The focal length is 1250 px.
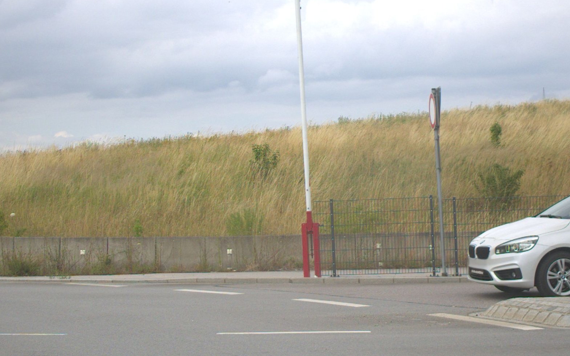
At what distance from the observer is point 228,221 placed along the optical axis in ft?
94.1

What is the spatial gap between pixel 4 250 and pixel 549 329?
1533cm

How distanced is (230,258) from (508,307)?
9.94m

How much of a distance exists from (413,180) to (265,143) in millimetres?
7806

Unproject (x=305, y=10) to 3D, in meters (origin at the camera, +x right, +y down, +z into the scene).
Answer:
(0.33, -2.72, 20.32)

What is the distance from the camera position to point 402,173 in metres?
33.5

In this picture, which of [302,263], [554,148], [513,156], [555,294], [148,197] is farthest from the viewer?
[554,148]

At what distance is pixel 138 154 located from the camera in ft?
123

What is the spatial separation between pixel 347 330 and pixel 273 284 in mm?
7003

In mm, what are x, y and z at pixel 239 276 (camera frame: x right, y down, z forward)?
(-870, 1860, 23586)

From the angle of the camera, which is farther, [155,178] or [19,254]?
[155,178]

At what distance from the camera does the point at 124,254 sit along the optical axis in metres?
25.3

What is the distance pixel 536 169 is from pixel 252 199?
24.0ft

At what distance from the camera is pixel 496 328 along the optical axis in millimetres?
13474

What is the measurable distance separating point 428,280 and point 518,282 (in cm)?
433

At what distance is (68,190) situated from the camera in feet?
106

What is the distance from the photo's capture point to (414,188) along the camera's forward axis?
105 ft

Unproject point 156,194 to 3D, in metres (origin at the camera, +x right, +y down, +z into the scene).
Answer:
(-3.18, 0.41, 30.80)

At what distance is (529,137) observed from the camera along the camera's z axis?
121 ft

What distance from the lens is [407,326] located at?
13.8 m

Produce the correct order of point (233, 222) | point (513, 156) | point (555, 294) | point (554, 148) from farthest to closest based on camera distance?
point (554, 148)
point (513, 156)
point (233, 222)
point (555, 294)

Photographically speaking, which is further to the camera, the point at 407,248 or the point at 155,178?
the point at 155,178

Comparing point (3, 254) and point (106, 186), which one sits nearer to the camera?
point (3, 254)
